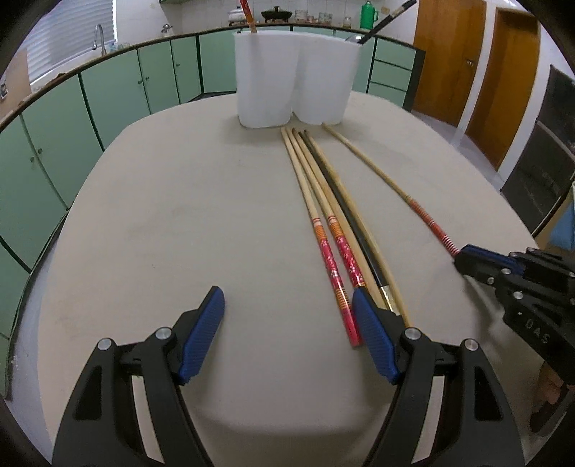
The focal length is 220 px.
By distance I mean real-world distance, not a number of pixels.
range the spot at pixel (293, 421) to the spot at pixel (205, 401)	4.4 centimeters.
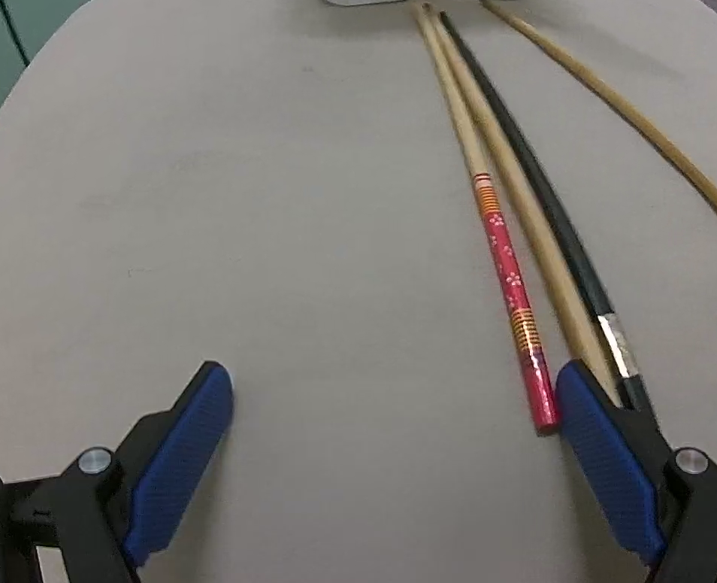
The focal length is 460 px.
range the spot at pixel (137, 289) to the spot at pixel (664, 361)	16.6 centimeters.
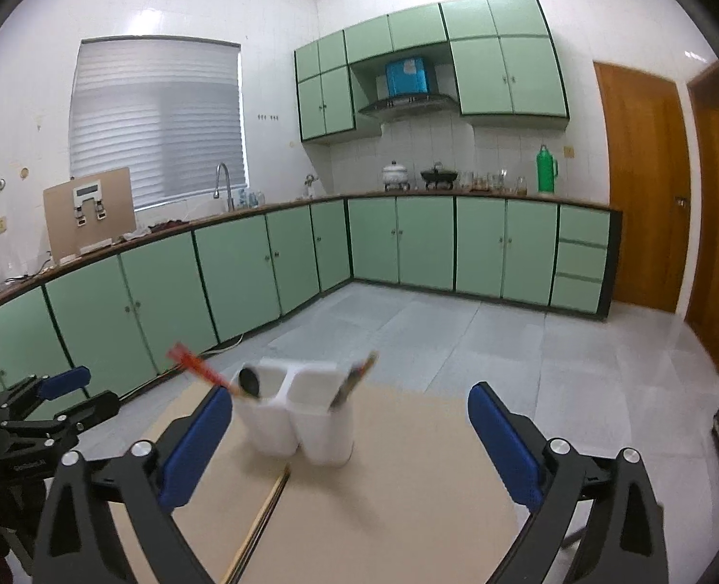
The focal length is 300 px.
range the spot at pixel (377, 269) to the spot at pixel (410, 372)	128.6 centimeters.
